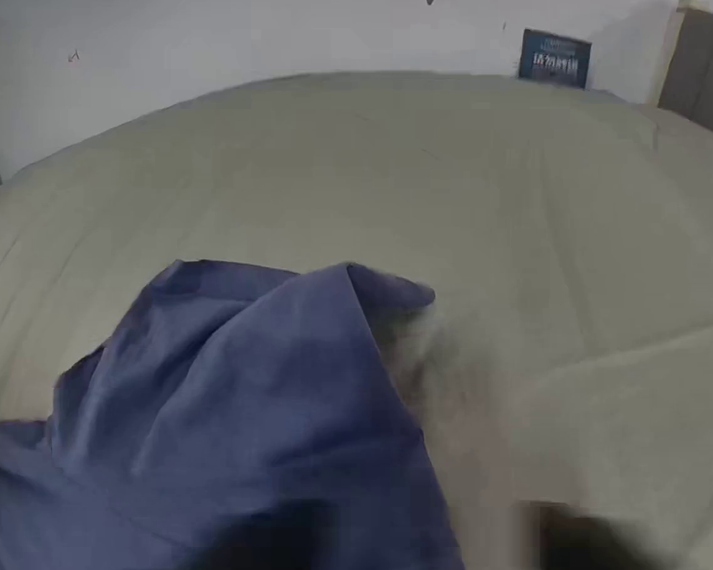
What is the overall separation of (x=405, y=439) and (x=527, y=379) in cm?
6.3

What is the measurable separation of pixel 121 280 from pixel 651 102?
1097 millimetres

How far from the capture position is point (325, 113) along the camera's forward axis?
446mm

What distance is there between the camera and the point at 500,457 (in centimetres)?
12.0

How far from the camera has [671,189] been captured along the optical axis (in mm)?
255

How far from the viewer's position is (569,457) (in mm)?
113

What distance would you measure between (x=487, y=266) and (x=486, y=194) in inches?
3.28

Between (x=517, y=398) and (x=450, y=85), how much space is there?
0.60m

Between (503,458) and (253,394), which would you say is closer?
(503,458)

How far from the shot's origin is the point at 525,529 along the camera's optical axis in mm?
98

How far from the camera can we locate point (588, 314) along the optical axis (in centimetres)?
16.2

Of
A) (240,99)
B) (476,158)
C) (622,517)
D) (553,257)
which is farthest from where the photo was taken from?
(240,99)

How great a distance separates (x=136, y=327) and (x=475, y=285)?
0.651 feet

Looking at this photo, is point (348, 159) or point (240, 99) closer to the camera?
point (348, 159)

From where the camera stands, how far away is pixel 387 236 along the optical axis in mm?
223

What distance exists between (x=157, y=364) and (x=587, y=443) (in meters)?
0.21

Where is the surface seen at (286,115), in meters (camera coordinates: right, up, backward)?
(-0.104, 0.236, -0.464)

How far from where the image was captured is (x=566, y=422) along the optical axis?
4.88 inches

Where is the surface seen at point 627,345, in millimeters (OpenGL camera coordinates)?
(139, -27, -144)

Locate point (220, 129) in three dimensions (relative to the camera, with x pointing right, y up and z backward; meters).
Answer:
(-0.201, 0.226, -0.467)

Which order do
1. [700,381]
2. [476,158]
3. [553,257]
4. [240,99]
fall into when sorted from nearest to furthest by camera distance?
[700,381], [553,257], [476,158], [240,99]

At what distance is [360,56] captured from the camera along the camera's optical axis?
29.34 inches
